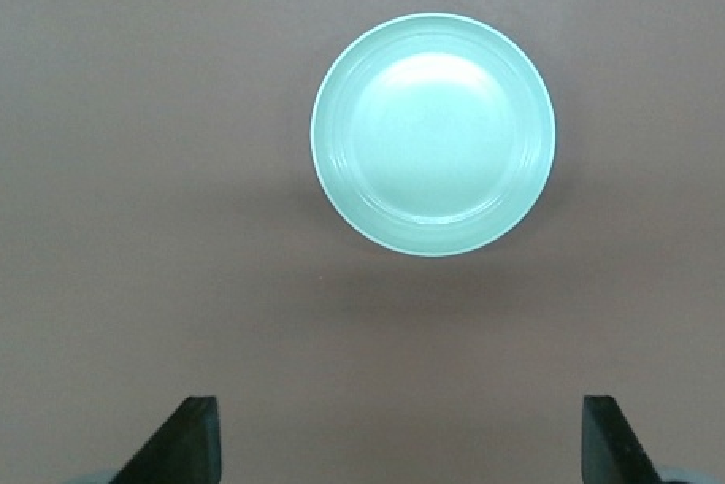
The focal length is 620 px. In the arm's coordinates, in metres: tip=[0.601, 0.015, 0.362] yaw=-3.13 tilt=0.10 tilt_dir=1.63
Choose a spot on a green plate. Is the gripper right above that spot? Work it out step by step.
Green plate: at (433, 129)
Spot straight below the gripper: (427, 172)
Gap right in the image ≈ 0.006 m
Gap up in the image ≈ 0.036 m
Image right, in the arm's axes = (cos(yaw), sin(yaw)) = (cos(-3.13), sin(-3.13)) = (-1.000, -0.012)
Image up, in the arm's axes = (-sin(yaw), cos(yaw)) = (0.012, -1.000)
Move = gap right × image right + gap up × image up = 0.006 × (-1.000, -0.012) + 0.036 × (0.012, -1.000) = (-0.006, -0.036) m
Target = tip + move = (0.601, 0.015) + (-0.006, -0.036) = (0.595, -0.021) m
Distance to move = √((-0.006)² + (-0.036)²) = 0.036 m
Lined up (within 0.02 m)? 0.036 ≥ 0.02, so no
